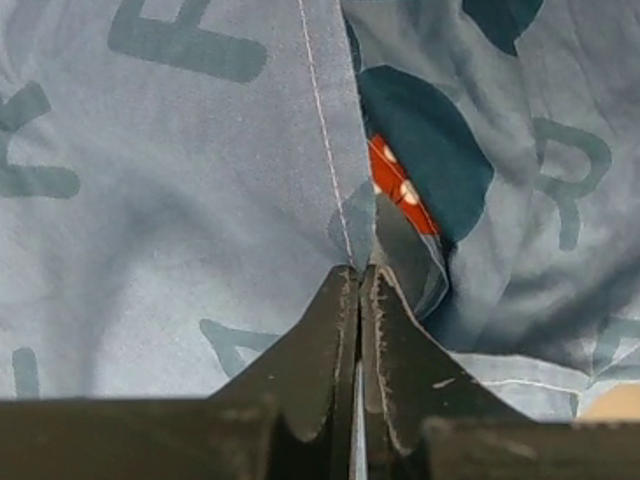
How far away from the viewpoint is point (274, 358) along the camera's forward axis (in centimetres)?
9.5

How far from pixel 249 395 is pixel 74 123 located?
17.5cm

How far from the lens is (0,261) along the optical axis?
24.8 cm

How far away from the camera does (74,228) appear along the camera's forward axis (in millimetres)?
243

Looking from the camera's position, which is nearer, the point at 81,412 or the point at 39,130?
the point at 81,412

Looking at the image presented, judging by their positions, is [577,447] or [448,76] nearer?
[577,447]

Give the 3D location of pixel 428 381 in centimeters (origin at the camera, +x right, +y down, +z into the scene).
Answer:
(1.3, 1.7, 8.5)

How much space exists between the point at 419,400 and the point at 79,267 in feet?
0.64

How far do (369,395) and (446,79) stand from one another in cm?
19.0

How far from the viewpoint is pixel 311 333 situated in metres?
0.10

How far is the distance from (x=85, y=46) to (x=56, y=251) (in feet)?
0.24

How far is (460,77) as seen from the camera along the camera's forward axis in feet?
0.82

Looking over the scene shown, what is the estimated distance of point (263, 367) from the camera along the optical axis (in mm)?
92

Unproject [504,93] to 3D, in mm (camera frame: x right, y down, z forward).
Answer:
(71, -56, 256)

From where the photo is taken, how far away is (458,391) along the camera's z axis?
8.3 cm

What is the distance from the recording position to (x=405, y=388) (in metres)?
0.08

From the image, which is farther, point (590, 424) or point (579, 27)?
point (579, 27)

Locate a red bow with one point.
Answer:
(400,186)
